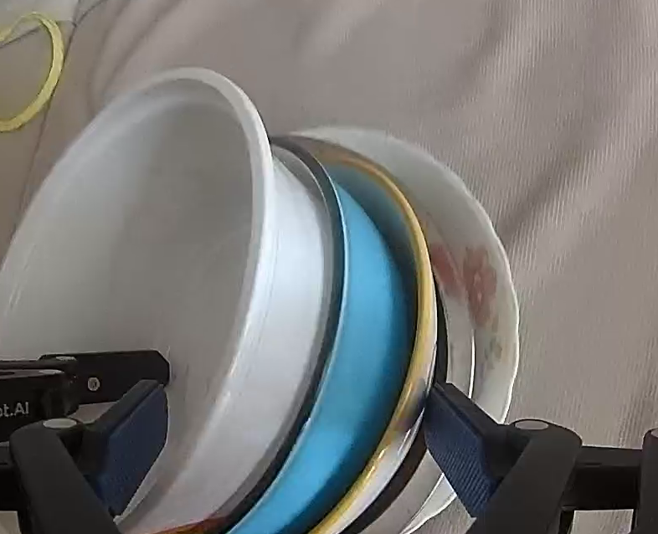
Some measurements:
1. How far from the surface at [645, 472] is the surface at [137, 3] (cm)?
48.7
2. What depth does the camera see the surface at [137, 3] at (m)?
0.452
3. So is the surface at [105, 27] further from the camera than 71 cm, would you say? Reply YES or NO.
NO
